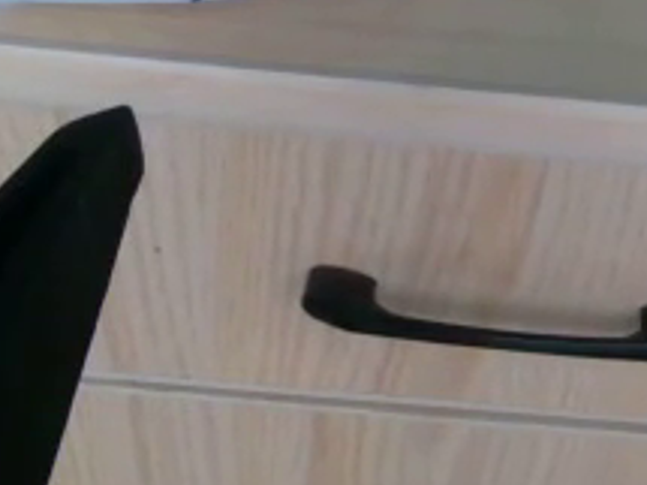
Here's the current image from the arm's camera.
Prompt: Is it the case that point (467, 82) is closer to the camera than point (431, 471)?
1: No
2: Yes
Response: 2

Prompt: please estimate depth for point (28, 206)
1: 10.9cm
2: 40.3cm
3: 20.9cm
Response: 1

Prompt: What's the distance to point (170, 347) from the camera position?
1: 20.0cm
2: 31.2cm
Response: 2

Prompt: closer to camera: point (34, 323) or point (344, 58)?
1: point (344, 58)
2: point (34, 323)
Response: 2

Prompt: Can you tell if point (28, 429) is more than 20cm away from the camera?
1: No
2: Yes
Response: 1

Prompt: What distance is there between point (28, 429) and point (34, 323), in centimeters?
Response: 1.0cm

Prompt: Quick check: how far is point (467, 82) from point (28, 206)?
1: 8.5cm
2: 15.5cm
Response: 2

